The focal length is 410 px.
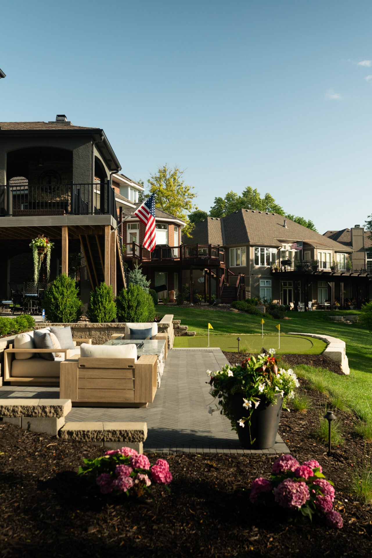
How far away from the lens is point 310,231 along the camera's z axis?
46.8 meters

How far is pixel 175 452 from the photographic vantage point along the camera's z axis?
425 cm

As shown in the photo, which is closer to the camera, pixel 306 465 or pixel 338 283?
pixel 306 465

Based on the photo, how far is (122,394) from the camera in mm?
5988

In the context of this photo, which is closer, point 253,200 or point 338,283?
point 338,283

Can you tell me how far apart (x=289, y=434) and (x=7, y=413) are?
3358mm

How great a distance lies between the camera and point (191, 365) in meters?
9.68

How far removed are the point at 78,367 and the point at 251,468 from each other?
10.2 feet

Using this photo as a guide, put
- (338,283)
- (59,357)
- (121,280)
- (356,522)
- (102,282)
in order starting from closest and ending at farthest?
(356,522) < (59,357) < (102,282) < (121,280) < (338,283)

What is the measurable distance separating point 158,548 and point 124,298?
10.2m

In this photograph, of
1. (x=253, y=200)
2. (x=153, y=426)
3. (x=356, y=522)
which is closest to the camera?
(x=356, y=522)

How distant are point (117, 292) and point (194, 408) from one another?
11.5 m

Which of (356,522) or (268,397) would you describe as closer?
(356,522)

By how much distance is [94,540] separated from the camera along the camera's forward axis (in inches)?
104

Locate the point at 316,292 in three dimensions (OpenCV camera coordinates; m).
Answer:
(14.09, 1.45, 43.75)

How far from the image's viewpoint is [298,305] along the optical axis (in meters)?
39.6

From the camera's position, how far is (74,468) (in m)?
3.60

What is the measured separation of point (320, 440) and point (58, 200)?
1538cm

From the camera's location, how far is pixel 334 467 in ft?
14.0

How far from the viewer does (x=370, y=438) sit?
5570 mm

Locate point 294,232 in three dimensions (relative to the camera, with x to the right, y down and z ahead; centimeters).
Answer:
(1196, -505, 4466)

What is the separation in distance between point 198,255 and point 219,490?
27202 mm

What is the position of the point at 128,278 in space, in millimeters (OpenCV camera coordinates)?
(-2759, -35, 19609)
